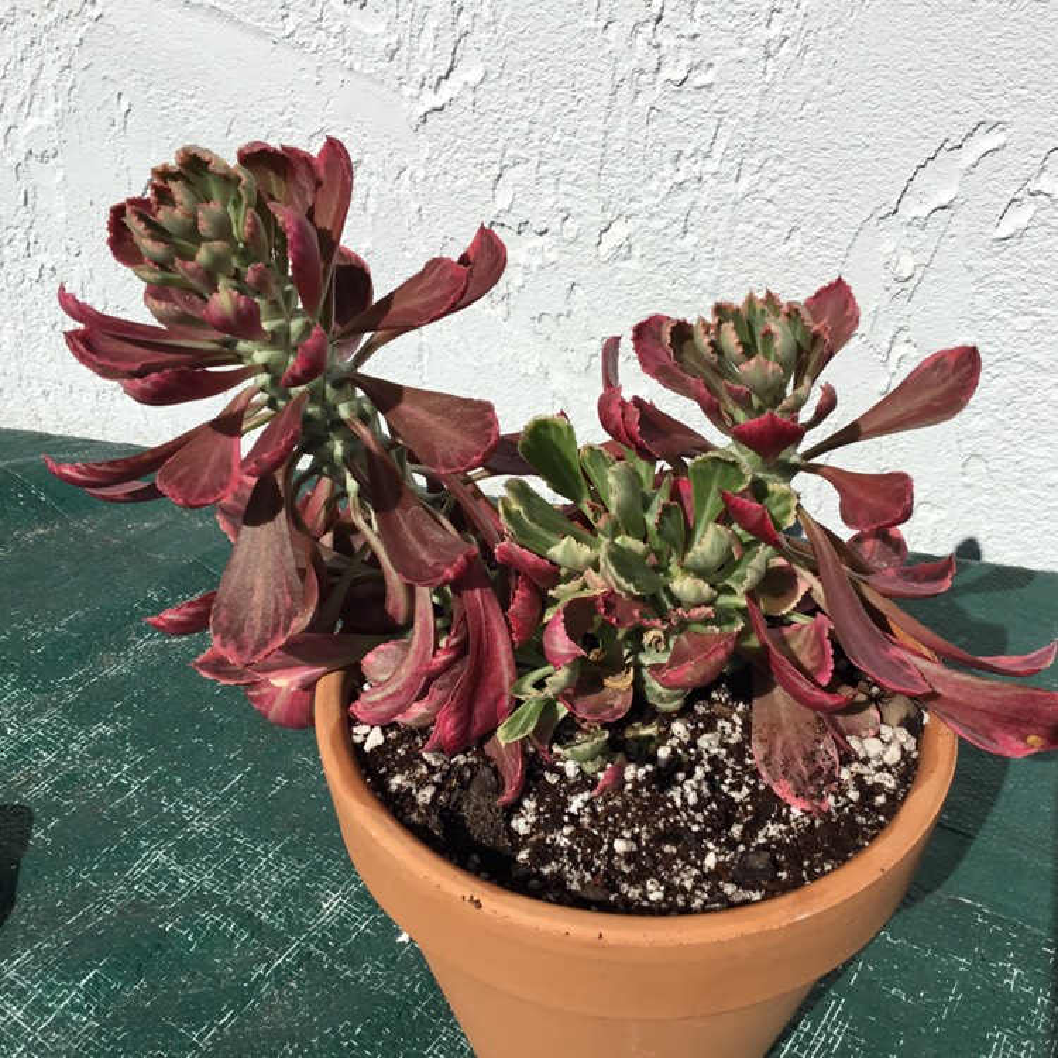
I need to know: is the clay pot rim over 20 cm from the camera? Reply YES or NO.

YES

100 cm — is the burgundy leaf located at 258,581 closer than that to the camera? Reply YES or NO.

YES

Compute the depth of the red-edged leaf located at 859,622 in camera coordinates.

41.9 cm

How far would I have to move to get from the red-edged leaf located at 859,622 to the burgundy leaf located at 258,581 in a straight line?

16.7 cm

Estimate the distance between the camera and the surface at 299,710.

49.8 cm

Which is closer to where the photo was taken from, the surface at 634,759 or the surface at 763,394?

the surface at 763,394

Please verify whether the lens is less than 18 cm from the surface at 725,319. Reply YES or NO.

NO

